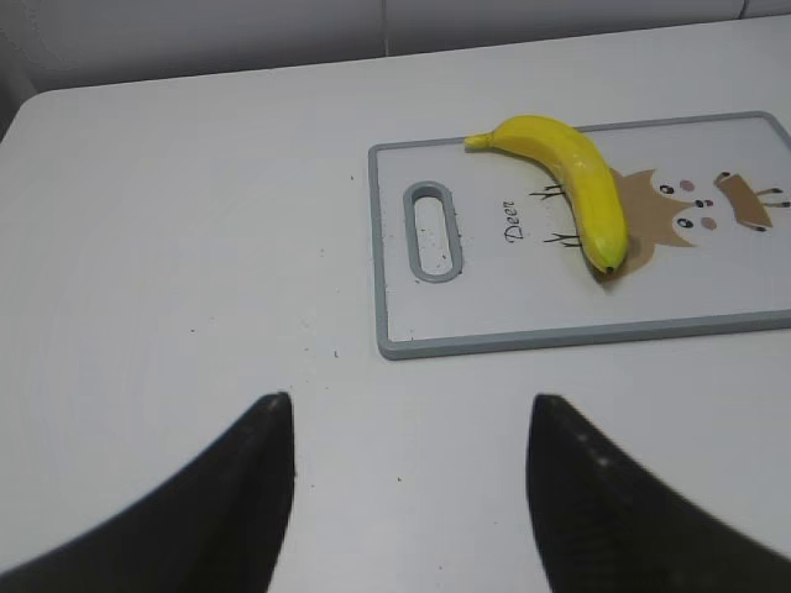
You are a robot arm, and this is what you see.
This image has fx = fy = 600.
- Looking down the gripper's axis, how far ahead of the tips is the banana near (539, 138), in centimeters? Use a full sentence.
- Ignoring sideways offset, the banana near (539, 138) is ahead of the fingertips along the approach axis by 40.7 cm.
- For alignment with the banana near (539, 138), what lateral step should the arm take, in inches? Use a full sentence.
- For the fingers to line up with the banana near (539, 138), the hand should shift 4.3 in right.
